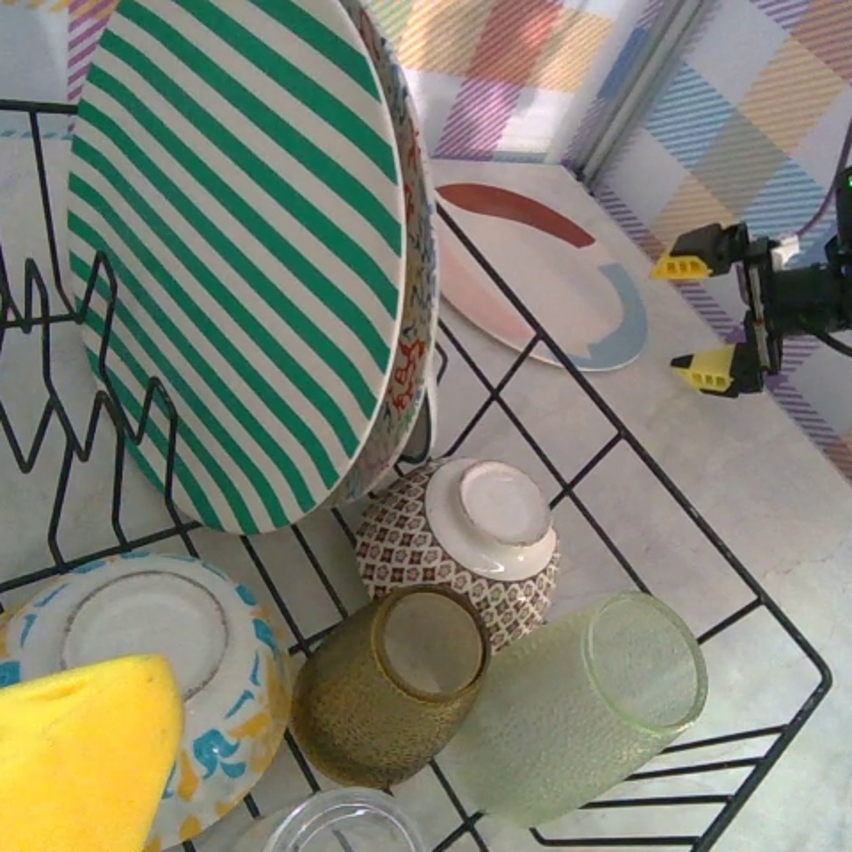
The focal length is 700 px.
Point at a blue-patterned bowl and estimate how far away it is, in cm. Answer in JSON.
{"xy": [171, 607], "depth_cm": 25.6}
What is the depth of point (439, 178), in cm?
71.4
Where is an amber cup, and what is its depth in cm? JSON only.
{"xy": [387, 687], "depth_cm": 25.7}
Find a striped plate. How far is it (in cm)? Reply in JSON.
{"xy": [238, 185], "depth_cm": 28.7}
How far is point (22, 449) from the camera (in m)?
0.345
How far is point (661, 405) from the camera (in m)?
0.636
